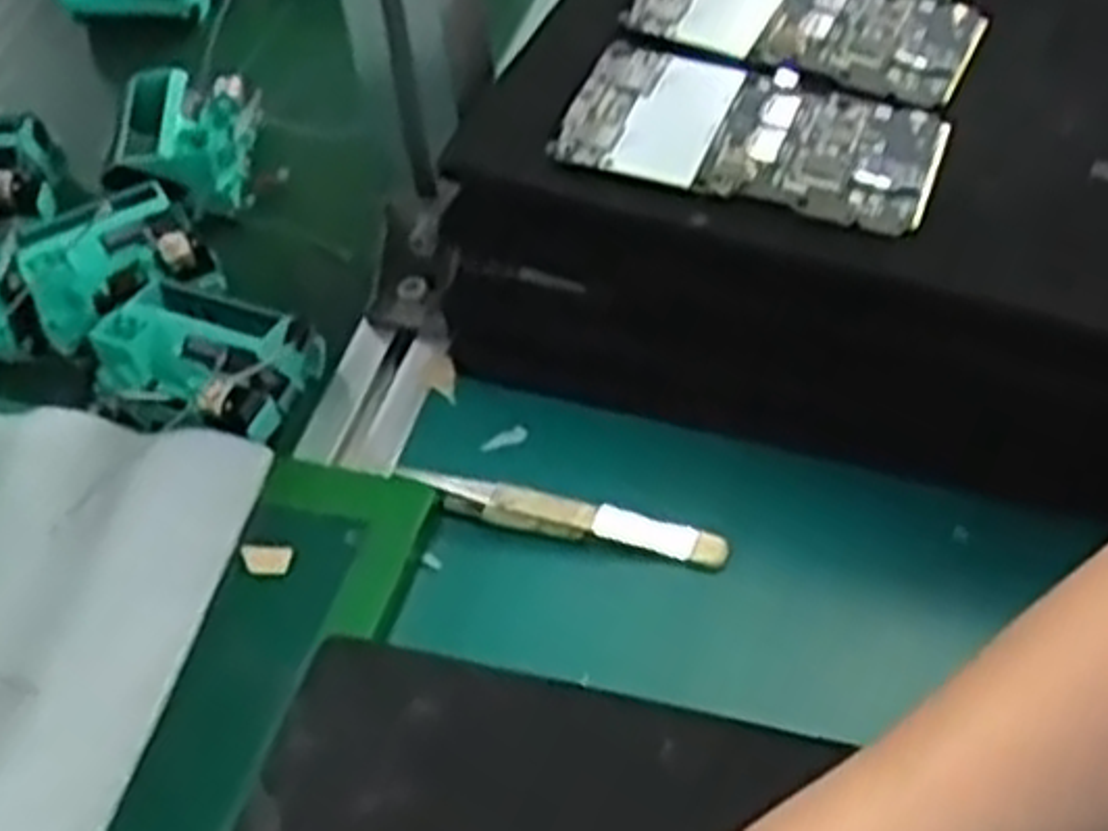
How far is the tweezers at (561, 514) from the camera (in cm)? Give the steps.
Edges: (395, 473), (728, 542)
Real size parallel to the image plane ≈ 12.1 cm
Size in pixels = sqrt((728 - 395)^2 + (542 - 473)^2) = 340 px
Focal length ≈ 1400 px
Depth = focal length * real size / size in pixels = 1400 * 12.1 / 340 = 49.8 cm
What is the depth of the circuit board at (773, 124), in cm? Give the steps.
Edges: (575, 93), (938, 175)
Real size parallel to the image plane ≈ 13.3 cm
Size in pixels = sqrt((938 - 575)^2 + (175 - 93)^2) = 372 px
Depth = focal length * real size / size in pixels = 1400 * 13.3 / 372 = 50.1 cm
